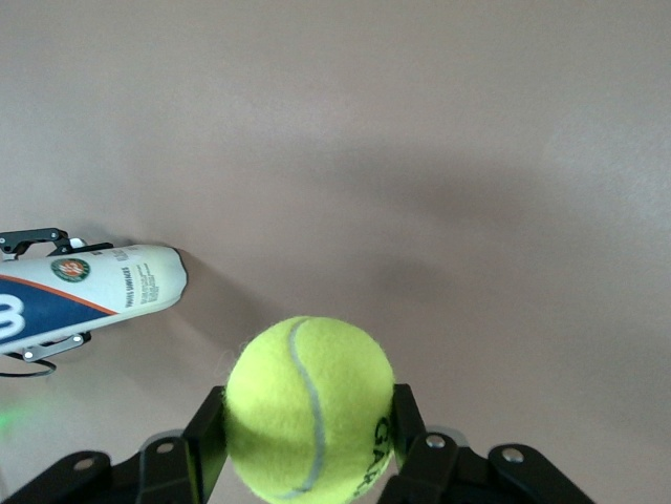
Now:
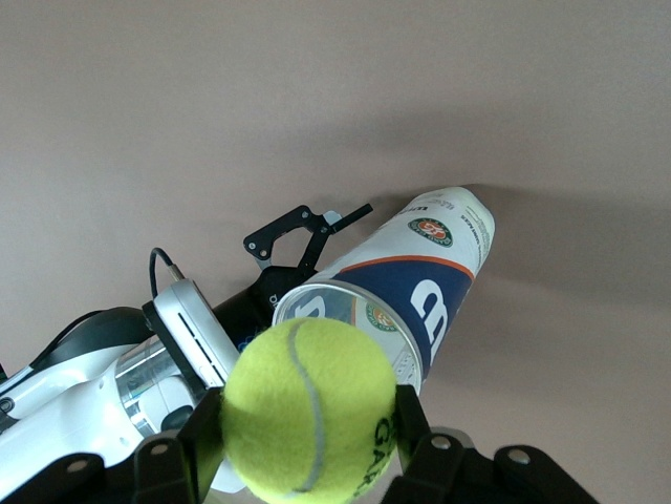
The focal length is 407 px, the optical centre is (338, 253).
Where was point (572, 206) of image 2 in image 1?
[227, 289]
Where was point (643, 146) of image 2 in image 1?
[264, 263]
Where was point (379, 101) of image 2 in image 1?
[140, 165]
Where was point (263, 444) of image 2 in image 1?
moved
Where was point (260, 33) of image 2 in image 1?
[85, 80]
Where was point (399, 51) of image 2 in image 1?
[156, 137]
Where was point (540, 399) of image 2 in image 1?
hidden
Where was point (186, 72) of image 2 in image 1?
[35, 83]
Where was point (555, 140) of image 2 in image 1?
[224, 238]
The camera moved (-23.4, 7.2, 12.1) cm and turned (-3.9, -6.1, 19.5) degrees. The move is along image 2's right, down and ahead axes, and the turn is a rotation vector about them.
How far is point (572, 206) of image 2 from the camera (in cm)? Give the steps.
Match in image 1: (227, 289)
Lens distortion: small
Corrected for the turn = (227, 289) rotated by (3.9, 6.1, -19.5) degrees = (285, 288)
Disparity in x = 285 - 572 = -287 px
Pixels from centre = 285 - 338 = -53 px
Depth = (focal length × move right - pixels from centre × move ahead) / disparity = (407 × (-23.4) - (-53) × 12.1) / (-287) = (-9523.8 - (-641.3)) / (-287) = -8882.5 / (-287) = 30.9 cm
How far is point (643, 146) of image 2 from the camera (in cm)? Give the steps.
Match in image 1: (264, 263)
Lens distortion: small
Corrected for the turn = (264, 263) rotated by (3.9, 6.1, -19.5) degrees = (310, 252)
Disparity in x = 310 - 643 = -333 px
Pixels from centre = 310 - 338 = -28 px
Depth = (focal length × move right - pixels from centre × move ahead) / disparity = (407 × (-23.4) - (-28) × 12.1) / (-333) = (-9523.8 - (-338.8)) / (-333) = -9185 / (-333) = 27.6 cm
